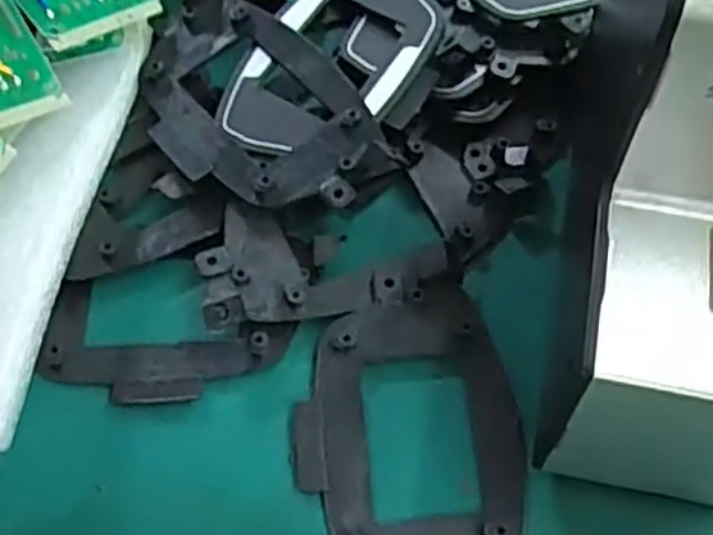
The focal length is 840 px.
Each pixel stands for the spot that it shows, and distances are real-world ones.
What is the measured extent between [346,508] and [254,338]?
0.214ft

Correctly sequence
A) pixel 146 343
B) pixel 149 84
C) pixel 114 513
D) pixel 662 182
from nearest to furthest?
pixel 662 182
pixel 114 513
pixel 146 343
pixel 149 84

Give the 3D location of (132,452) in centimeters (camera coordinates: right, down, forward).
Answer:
(-7.1, 5.9, 27.0)

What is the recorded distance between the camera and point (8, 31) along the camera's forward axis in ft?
1.000

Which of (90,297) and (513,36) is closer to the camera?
(90,297)

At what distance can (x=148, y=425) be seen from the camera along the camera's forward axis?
0.901 feet

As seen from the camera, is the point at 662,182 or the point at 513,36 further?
the point at 513,36

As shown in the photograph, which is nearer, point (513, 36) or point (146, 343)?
point (146, 343)

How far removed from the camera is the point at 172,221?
305 mm

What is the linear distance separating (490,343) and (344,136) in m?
0.093

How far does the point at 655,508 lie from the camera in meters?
0.255

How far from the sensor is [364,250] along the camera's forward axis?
0.979 feet

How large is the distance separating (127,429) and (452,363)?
0.108 meters

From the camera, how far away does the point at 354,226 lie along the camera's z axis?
0.308 meters

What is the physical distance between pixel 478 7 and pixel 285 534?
0.215 metres

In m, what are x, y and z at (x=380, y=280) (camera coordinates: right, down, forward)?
(0.008, 0.004, 0.292)

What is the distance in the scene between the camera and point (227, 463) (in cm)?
26.6

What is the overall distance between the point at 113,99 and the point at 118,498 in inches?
5.68

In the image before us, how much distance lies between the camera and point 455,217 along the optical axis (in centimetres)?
31.1

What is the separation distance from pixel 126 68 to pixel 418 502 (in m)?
0.196

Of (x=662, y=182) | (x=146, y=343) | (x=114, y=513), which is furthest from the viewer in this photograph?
(x=146, y=343)

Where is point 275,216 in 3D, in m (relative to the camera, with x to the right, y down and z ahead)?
(-0.029, -0.018, 0.303)

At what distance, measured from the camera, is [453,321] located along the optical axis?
287mm
